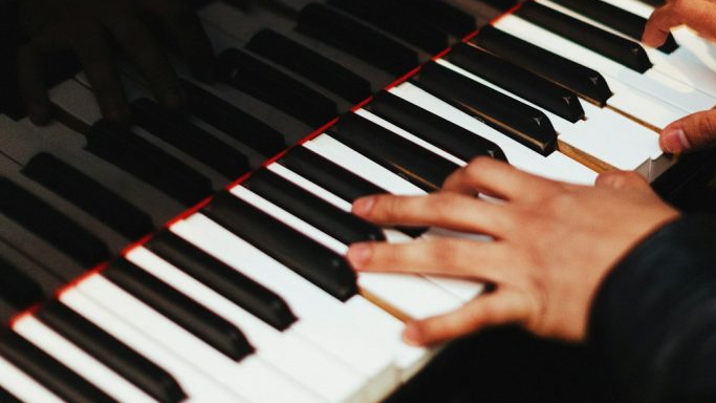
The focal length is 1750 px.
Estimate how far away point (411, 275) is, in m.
0.884
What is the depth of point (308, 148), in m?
0.948
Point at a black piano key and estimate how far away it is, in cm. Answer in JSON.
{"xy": [285, 246], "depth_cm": 89.2}
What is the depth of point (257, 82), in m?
0.937
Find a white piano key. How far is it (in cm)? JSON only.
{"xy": [315, 308], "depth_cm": 87.0}
